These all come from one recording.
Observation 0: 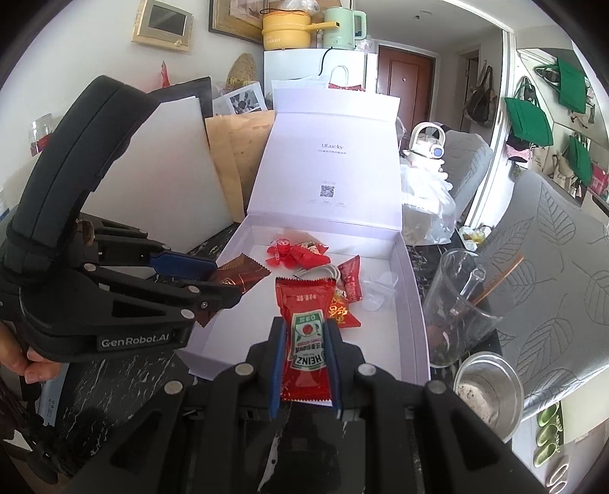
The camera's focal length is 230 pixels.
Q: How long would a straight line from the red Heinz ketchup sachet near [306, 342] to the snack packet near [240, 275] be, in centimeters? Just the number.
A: 8.4
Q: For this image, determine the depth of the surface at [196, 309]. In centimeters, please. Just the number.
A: 12.0
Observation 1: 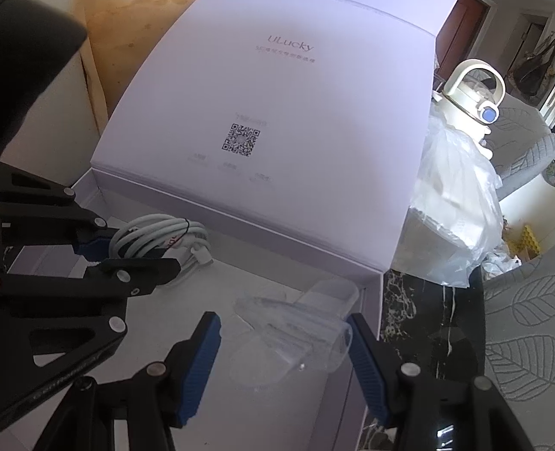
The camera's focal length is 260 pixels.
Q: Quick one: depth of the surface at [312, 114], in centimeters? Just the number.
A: 15.6
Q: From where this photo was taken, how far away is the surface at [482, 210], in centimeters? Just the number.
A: 15.1
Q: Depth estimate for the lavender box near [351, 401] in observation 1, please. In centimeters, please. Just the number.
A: 10.9
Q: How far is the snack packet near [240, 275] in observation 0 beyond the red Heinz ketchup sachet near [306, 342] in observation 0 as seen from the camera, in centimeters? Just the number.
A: 5.9
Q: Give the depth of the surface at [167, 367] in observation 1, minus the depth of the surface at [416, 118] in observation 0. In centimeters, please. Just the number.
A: -291.0
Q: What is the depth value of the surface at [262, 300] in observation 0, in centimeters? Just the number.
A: 28.4
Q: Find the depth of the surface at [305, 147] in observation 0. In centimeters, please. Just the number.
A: 35.0
